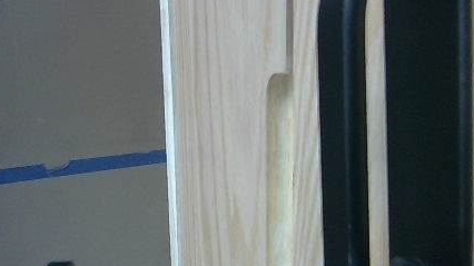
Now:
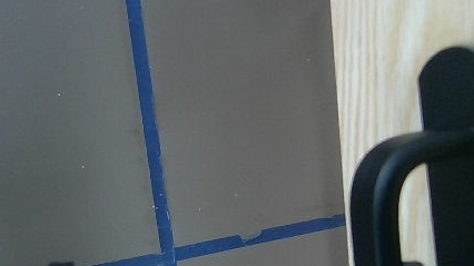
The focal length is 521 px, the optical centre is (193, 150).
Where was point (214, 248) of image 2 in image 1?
[12, 177]
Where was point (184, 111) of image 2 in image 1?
out of view
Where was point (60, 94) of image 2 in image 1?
out of view
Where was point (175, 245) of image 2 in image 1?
out of view
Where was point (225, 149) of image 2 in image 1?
[28, 68]
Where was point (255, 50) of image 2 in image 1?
out of view
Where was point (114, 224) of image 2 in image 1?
out of view
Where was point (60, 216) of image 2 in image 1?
out of view
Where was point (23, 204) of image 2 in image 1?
out of view
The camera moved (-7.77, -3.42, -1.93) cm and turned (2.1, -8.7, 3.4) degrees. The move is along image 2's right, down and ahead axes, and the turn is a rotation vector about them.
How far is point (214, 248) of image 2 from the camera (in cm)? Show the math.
Match in image 1: (12, 177)
Lens distortion: small
Without the rotation = (12, 177) rotated by (-2.1, 8.7, -3.4) degrees = (99, 203)
Disparity in x = 99 − 214 = -115 px
Pixels from centre = 99 − 193 = -94 px
Depth = (focal length × move right − pixels from centre × move ahead) ÷ disparity = (521 × (-7.77) − (-94) × (-1.93)) ÷ (-115) = (-4048.17 − 181.42) ÷ (-115) = -4229.59 ÷ (-115) = 36.8 cm
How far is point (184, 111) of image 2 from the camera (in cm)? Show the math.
Match in image 1: out of view, so can't triangulate
Depth ≈ 35.4 cm
